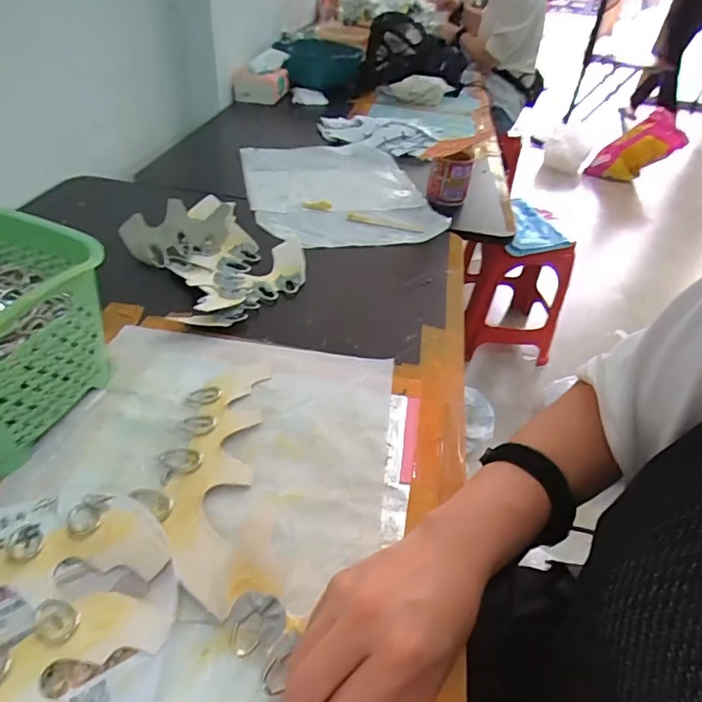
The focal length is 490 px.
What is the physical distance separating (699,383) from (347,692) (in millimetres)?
244

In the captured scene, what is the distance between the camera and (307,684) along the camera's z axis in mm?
225

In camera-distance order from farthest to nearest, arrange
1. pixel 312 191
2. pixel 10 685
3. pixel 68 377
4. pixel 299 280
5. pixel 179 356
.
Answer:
pixel 312 191 → pixel 299 280 → pixel 179 356 → pixel 68 377 → pixel 10 685

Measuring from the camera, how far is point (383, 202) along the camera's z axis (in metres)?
0.777

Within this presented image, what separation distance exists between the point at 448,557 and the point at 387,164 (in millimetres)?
768

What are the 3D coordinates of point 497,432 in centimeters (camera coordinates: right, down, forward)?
(45.9, 25.4, 152.0)

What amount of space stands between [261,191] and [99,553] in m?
0.565

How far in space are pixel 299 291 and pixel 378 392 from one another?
0.572 ft

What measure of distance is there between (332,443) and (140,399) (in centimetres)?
16.8

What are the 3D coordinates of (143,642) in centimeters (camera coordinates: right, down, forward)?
(-11.6, 16.3, 27.2)

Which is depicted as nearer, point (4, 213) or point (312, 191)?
point (4, 213)

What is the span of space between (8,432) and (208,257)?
31.1 centimetres

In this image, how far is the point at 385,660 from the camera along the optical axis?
0.729 ft

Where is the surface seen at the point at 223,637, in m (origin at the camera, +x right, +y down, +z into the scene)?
(-0.073, 0.165, 0.280)

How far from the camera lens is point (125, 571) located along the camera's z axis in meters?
0.299

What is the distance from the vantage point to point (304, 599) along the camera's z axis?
0.299m

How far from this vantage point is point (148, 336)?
0.473m

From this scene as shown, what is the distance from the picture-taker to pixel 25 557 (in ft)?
0.986

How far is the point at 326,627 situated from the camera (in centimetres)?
23.8

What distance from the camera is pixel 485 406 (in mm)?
1415

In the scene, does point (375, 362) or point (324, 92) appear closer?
point (375, 362)

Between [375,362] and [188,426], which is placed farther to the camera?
[375,362]

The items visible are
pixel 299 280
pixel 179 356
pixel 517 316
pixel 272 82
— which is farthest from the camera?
pixel 517 316
